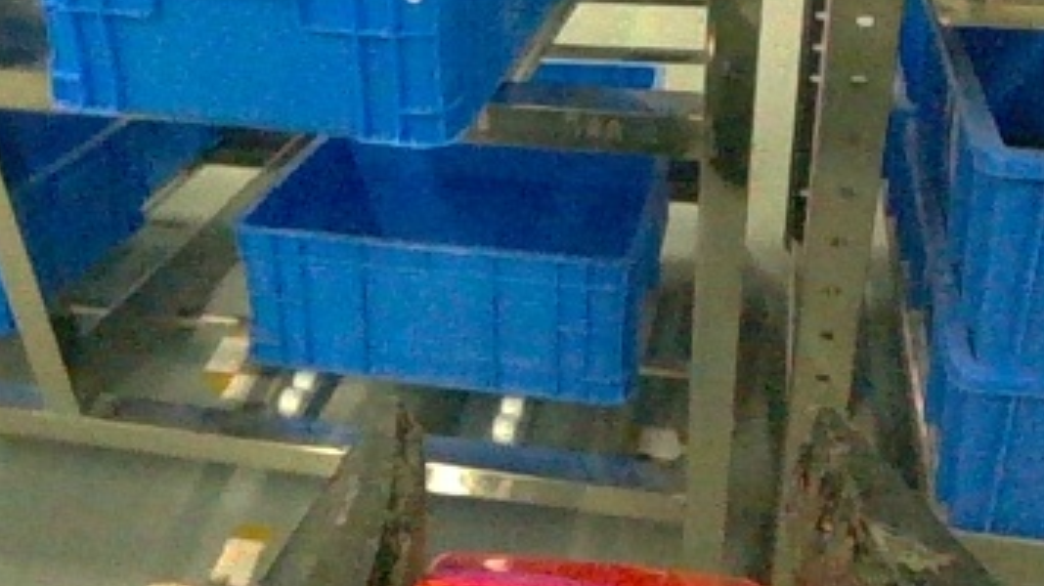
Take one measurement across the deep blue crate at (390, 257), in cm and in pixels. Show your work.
True span ≈ 42.3 cm
Opposite edges: (242, 243), (654, 284)
Span in pixels = √((654 − 242)² + (284 − 243)²) = 414 px
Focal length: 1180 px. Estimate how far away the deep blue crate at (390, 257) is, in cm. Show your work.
Depth = focal length × true span ÷ span in pixels = 1180 × 42.3 ÷ 414 = 120.6 cm
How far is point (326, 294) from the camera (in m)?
1.22
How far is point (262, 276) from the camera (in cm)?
123.1
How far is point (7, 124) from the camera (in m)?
1.09
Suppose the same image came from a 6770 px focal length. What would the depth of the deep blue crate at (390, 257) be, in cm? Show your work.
Depth = focal length × true span ÷ span in pixels = 6770 × 42.3 ÷ 414 = 691.7 cm
